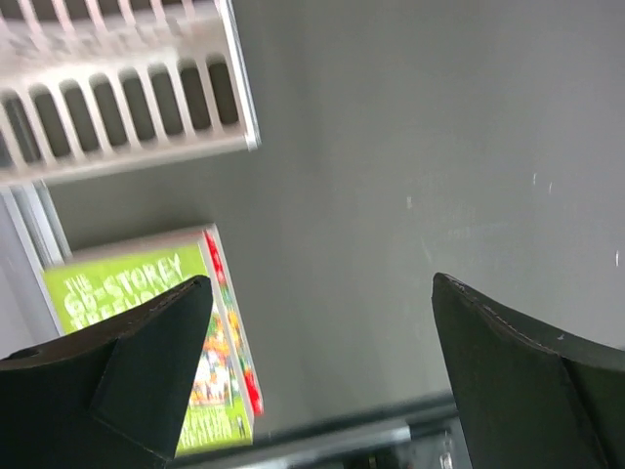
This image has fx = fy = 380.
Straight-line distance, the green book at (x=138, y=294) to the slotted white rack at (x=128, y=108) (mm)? 154 millimetres
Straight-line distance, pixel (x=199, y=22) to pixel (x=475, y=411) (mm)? 311 millimetres
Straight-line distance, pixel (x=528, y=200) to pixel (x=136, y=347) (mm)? 394 millimetres
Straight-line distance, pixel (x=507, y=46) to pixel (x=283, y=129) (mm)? 215 millimetres
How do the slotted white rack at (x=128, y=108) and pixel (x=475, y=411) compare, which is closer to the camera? Pixel (x=475, y=411) is closer to the camera.
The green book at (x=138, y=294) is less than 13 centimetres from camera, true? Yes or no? No.
